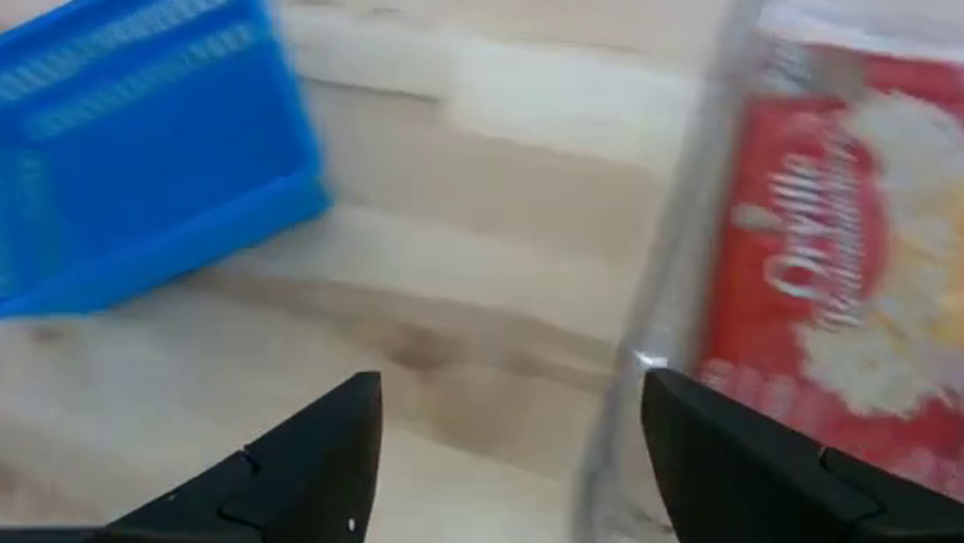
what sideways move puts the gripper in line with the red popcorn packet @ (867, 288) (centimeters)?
right 13.2
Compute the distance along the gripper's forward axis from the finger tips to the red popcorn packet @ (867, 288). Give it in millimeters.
110
